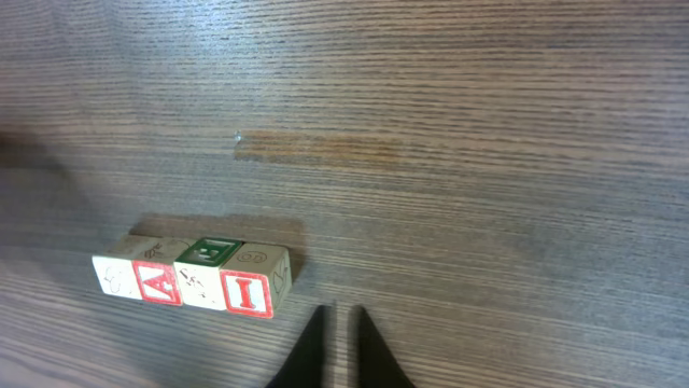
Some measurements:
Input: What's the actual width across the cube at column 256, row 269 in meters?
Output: 0.040
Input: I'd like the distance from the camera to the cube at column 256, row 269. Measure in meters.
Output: 0.188
